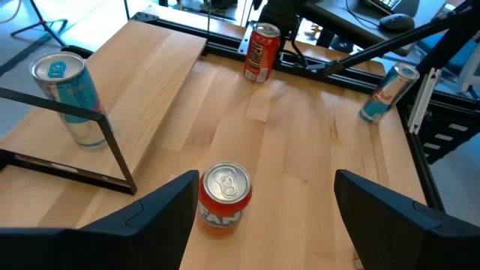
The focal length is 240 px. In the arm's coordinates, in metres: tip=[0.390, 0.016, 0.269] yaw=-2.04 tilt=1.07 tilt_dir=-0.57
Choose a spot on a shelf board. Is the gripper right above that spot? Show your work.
Shelf board: pixel (139, 76)
Going straight down, the gripper lands: below the picture
Gap right in the picture ≈ -0.178 m
Gap up in the picture ≈ 0.339 m
Picture right, in the arm's axes = (cos(yaw), sin(yaw)) = (cos(-2.04), sin(-2.04)) = (-0.452, -0.892)
Picture up, in the arm's axes = (-sin(yaw), cos(yaw)) = (0.892, -0.452)
Move = gap right × picture right + gap up × picture up = -0.178 × (-0.452, -0.892) + 0.339 × (0.892, -0.452) = (0.383, 0.006) m
New position = tip + move = (0.390, 0.016) + (0.383, 0.006) = (0.773, 0.022) m
Distance to move = √(0.383² + 0.006²) = 0.383 m
Lined up (within 0.02 m)? 0.383 ≥ 0.02, so no
